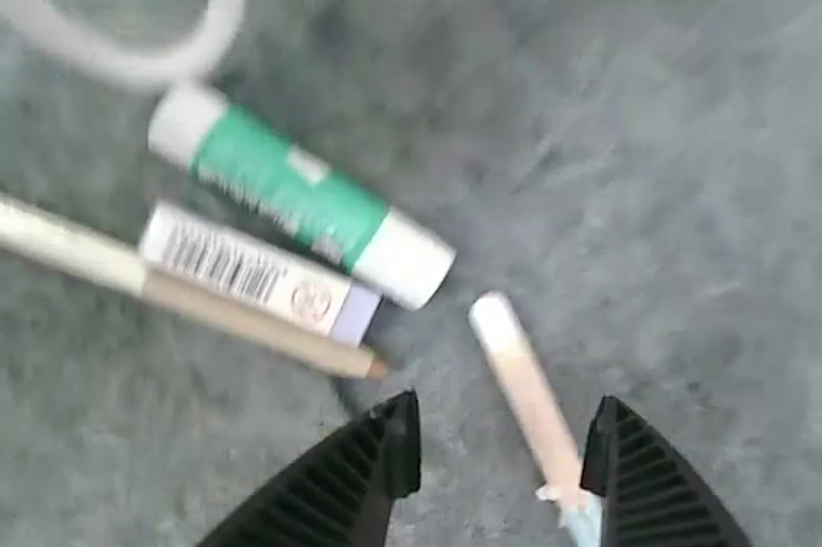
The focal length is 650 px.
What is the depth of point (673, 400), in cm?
21.1
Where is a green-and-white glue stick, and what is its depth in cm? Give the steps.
Position in the image: (197, 130)
Opposite edges: (159, 106), (442, 280)
Size in pixels = sqrt((442 - 159)**2 + (280 - 106)**2) = 332 px
Actual size ~ 8.2 cm
Depth = focal length * actual size / size in pixels = 650 * 8.2 / 332 = 16.1 cm
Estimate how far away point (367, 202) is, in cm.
17.2
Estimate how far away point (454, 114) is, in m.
0.19
